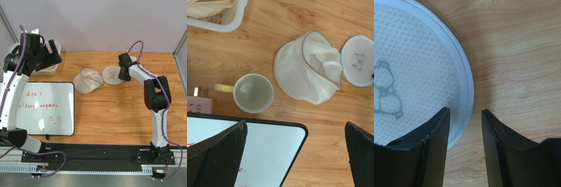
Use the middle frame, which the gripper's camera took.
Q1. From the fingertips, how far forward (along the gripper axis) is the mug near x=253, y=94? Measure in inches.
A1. about 8.3 inches

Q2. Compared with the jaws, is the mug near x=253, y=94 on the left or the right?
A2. left

